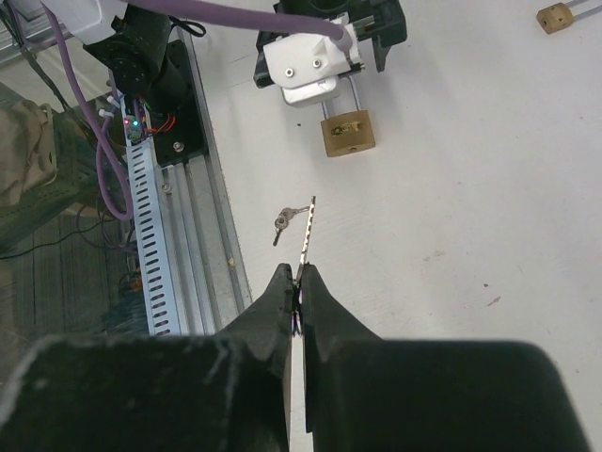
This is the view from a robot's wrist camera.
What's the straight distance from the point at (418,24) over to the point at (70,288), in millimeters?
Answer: approximately 1475 mm
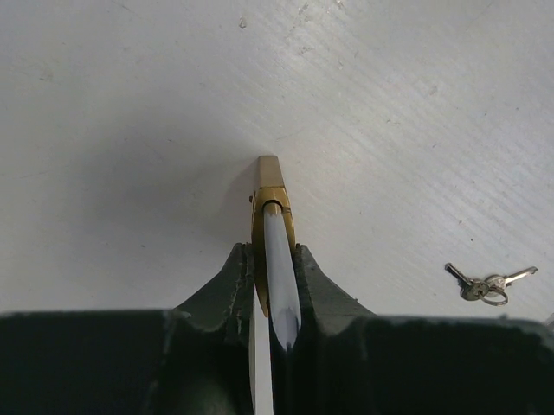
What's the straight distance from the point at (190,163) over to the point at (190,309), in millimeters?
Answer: approximately 91 mm
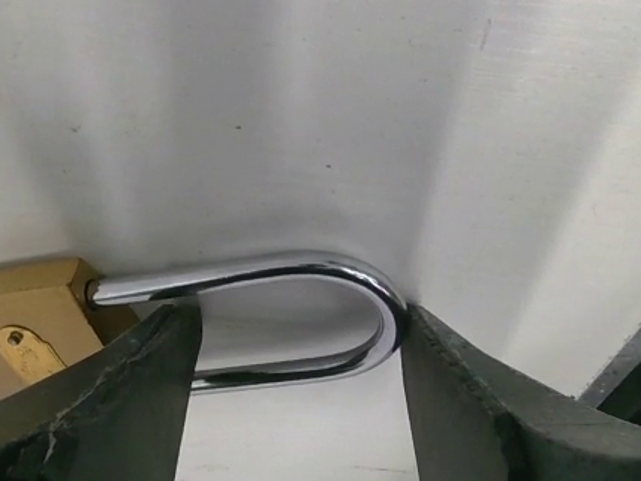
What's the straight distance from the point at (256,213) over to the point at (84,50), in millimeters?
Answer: approximately 46 mm
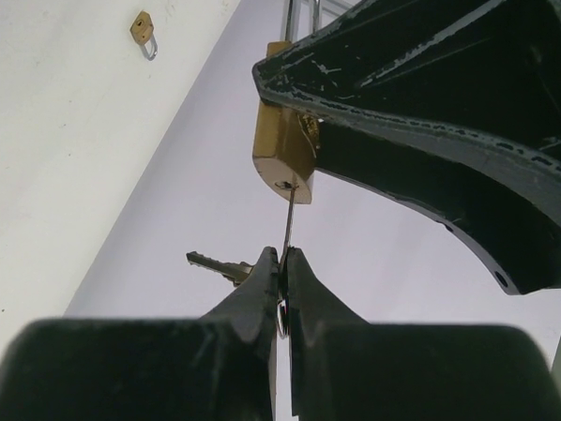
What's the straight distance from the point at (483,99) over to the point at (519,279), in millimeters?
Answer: approximately 87 mm
